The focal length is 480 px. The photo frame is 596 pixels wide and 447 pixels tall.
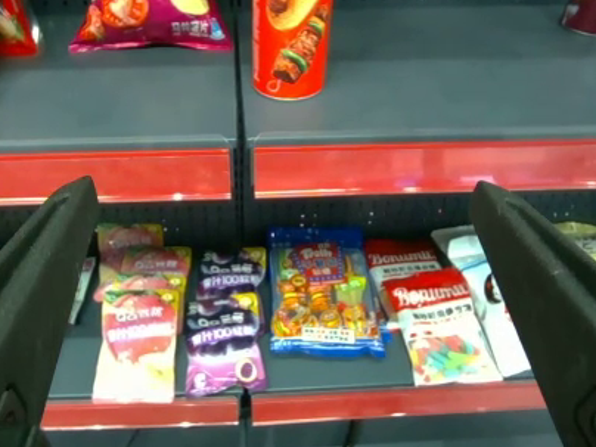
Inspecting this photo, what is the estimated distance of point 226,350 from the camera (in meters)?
0.674

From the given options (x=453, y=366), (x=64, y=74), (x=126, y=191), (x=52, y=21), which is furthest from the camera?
(x=453, y=366)

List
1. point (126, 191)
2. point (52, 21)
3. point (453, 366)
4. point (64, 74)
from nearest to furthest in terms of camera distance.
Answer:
point (126, 191) < point (64, 74) < point (52, 21) < point (453, 366)

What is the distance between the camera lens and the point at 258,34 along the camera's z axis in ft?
1.319

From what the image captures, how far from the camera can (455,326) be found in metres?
0.724

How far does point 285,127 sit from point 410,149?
3.86 inches

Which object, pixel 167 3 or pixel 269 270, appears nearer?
pixel 167 3

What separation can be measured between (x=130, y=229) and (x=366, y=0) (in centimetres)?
49.8

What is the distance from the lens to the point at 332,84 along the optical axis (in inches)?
17.68

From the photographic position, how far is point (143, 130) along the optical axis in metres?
0.369

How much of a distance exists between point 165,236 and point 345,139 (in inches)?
20.12

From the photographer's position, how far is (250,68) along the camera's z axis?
47.2 centimetres

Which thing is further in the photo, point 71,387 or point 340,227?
point 340,227

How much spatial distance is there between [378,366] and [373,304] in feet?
0.299

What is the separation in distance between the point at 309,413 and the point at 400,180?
421 millimetres

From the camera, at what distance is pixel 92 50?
49.0 centimetres

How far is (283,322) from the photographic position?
2.288 ft

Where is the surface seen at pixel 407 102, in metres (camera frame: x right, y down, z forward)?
(0.095, -0.105, 0.427)

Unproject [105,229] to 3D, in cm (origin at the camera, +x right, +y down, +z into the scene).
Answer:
(-32.1, 1.0, 78.0)

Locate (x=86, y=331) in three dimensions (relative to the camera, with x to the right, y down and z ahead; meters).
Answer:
(-0.314, 0.161, 0.693)

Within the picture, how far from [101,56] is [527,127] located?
404 millimetres

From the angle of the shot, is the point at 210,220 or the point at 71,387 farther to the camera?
the point at 210,220

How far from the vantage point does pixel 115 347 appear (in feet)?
2.140
